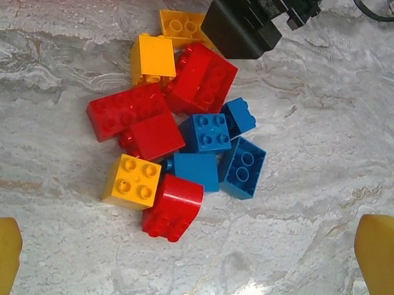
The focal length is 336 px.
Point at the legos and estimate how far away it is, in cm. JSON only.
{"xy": [177, 139], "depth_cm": 27.5}
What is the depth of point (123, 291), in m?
0.249
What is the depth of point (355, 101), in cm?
42.9
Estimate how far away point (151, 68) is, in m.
0.288
